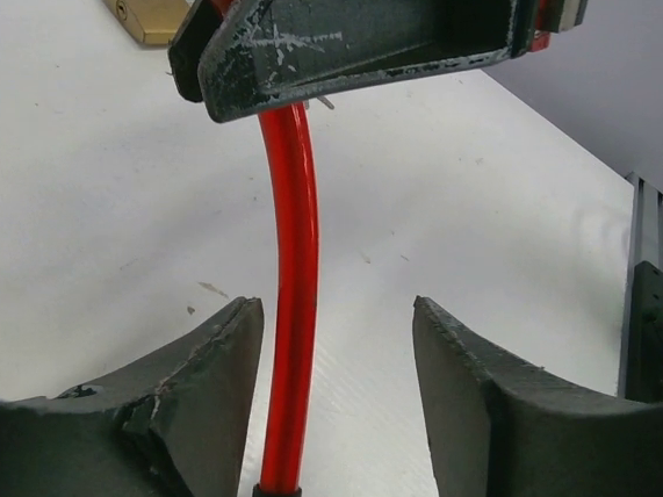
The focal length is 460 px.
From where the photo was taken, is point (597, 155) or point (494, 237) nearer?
point (494, 237)

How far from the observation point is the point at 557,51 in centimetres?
55.2

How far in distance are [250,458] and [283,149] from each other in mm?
131

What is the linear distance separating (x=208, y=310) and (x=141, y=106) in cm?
14.6

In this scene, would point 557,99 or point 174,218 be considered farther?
point 557,99

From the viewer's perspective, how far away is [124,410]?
0.06 metres

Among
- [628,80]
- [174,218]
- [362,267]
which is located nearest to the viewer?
[174,218]

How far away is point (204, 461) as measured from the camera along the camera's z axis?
0.09 meters

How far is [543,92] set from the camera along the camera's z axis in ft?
1.90

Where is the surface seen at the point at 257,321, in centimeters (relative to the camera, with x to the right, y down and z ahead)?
(-2.2, 2.2, 13.7)

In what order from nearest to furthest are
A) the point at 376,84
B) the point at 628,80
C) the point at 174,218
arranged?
the point at 376,84, the point at 174,218, the point at 628,80

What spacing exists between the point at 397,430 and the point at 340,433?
3.1cm

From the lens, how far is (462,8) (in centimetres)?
11.7

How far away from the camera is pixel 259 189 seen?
0.917 ft

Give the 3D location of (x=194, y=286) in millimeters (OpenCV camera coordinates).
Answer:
(-67, 18, 222)

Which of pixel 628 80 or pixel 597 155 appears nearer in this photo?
pixel 628 80

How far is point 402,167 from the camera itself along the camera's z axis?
360 mm

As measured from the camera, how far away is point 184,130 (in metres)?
0.28

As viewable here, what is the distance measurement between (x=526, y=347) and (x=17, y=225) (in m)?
0.29

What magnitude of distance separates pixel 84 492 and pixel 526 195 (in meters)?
0.43

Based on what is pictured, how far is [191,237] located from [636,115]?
0.56 meters

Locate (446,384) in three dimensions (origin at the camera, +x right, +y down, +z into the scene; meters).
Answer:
(0.025, 0.030, 0.099)

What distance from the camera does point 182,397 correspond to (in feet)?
0.25
